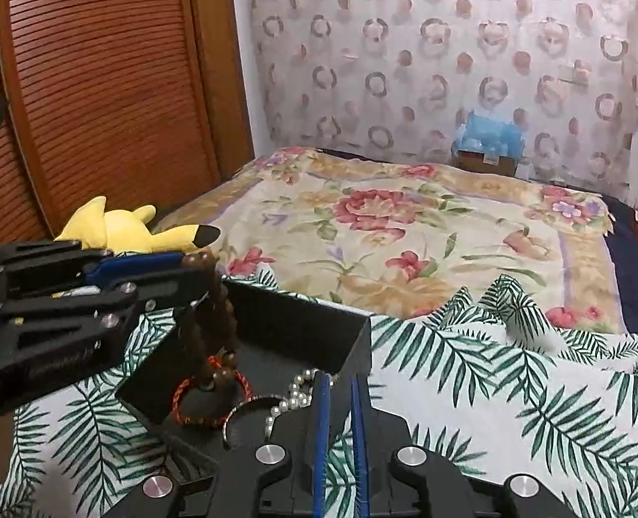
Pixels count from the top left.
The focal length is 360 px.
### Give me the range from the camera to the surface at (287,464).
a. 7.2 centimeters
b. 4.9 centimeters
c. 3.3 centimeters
a

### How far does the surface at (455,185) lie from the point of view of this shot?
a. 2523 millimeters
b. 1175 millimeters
b

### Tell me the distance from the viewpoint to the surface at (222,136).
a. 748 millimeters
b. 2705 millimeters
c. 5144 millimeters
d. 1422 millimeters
d

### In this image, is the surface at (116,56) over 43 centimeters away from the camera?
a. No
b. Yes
b

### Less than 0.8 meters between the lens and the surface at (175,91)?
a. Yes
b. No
b

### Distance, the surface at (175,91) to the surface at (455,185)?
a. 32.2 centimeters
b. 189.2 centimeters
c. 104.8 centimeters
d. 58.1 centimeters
c

